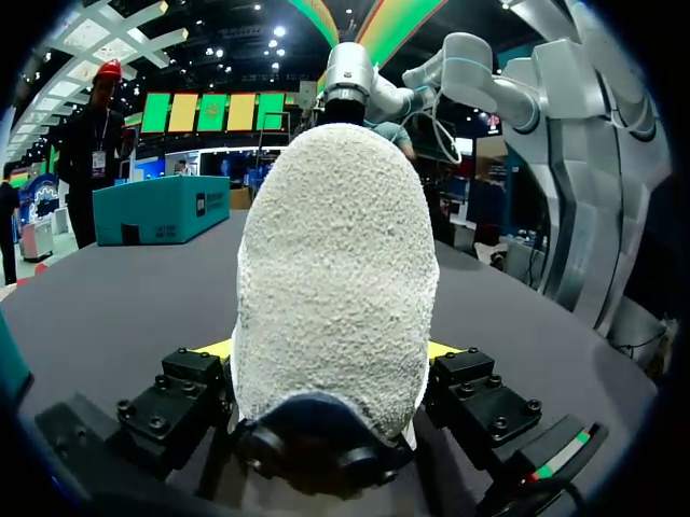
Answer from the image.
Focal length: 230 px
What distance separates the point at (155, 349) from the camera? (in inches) 4.8 in
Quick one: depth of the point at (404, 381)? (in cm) 5.1 cm
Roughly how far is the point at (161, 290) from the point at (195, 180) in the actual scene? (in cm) 32.1 cm
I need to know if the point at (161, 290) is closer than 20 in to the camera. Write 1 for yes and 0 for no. 1
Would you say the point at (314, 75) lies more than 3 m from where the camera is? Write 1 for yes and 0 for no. 1
